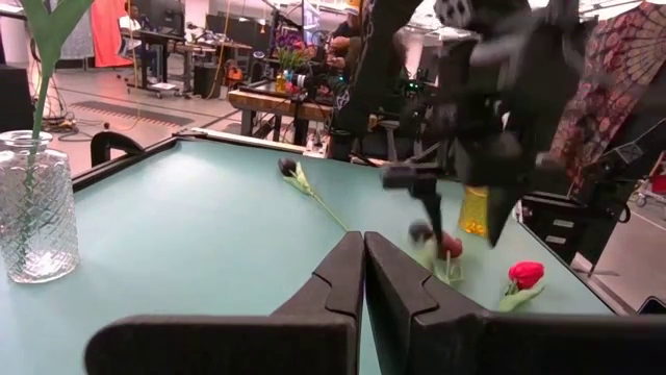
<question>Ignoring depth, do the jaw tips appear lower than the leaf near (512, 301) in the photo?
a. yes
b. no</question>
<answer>b. no</answer>
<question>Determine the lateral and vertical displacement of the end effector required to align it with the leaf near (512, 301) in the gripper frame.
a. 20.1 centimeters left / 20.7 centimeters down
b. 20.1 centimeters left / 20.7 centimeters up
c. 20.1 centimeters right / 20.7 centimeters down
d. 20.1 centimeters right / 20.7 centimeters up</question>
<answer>c. 20.1 centimeters right / 20.7 centimeters down</answer>
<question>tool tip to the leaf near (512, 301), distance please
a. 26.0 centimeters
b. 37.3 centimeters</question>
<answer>b. 37.3 centimeters</answer>
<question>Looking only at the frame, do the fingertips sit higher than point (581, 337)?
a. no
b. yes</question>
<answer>b. yes</answer>
